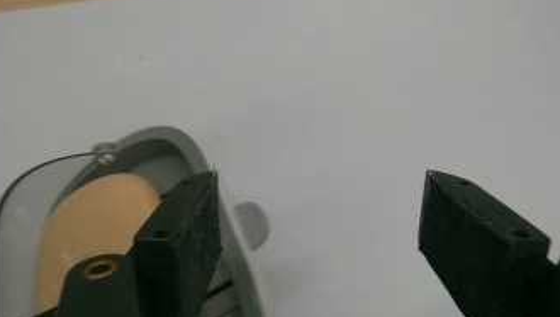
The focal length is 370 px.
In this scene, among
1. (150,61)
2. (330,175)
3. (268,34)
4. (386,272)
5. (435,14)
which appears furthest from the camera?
(435,14)

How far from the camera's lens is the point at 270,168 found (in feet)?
0.729

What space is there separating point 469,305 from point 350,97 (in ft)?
0.661

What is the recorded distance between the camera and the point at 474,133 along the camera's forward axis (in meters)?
0.250

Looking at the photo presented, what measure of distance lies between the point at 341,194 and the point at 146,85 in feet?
0.507

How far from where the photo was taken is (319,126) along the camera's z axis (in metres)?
0.245

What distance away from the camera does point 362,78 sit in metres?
0.278

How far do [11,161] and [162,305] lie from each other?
7.87 inches

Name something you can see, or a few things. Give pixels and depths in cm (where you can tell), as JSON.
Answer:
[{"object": "grey egg slicer", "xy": [138, 155], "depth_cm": 16.8}, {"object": "tan egg", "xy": [95, 219]}]

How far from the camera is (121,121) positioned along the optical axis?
23.9cm

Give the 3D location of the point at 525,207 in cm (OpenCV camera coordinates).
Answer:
(14.5, 2.9, 21.5)

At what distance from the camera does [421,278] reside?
18.4 cm

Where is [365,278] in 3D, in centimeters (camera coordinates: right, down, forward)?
(4.3, 6.1, 18.3)

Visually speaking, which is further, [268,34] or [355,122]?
[268,34]

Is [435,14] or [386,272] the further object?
[435,14]

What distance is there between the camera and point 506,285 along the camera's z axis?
6.8cm

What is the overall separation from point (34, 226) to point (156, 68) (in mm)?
156

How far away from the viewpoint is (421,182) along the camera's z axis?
22.2cm
